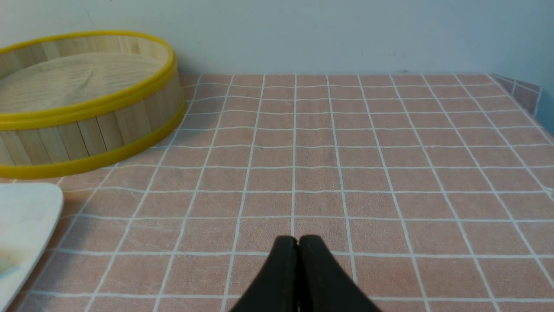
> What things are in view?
A round wooden-looking container with yellow rims, part of a white plate or tray, a tiled surface, a pale wall and a dark gripper.
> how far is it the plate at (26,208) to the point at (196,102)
249 mm.
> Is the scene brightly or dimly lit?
Brightly lit
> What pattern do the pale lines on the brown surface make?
A grid of tiles
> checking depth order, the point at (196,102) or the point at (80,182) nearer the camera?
The point at (80,182).
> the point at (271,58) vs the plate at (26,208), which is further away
The point at (271,58).
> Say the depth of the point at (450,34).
569 mm.
